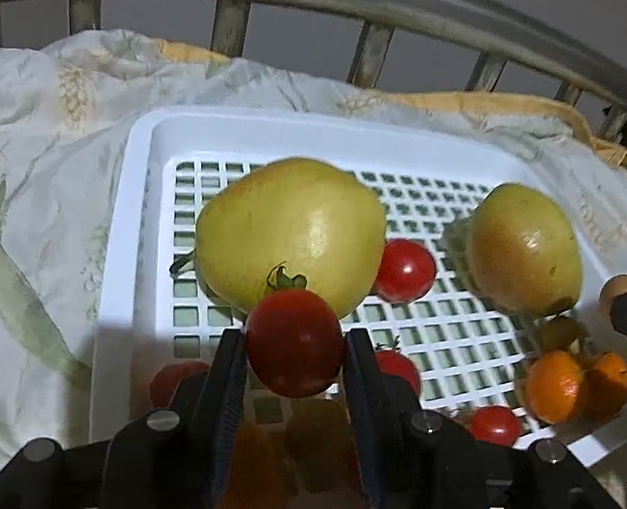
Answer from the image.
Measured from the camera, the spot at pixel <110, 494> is 2.2 in away.
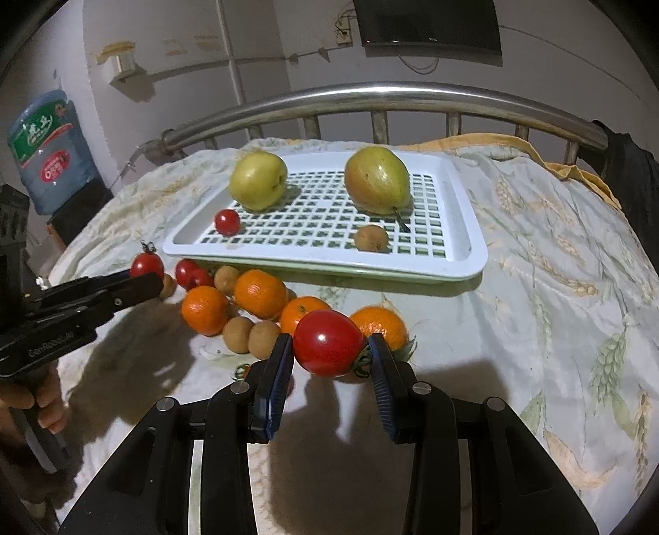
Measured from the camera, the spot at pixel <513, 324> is 5.8 in away.
